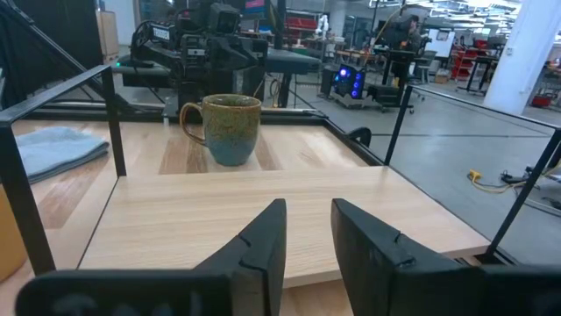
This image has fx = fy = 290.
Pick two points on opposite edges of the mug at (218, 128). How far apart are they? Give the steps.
Real span ≈ 12.0 cm
Opposite edges: (215, 161), (222, 94)
Span in pixels = √((222 - 215)² + (161 - 94)²) = 67 px
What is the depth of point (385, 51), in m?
4.236
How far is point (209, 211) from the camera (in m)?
0.312
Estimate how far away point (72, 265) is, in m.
0.277
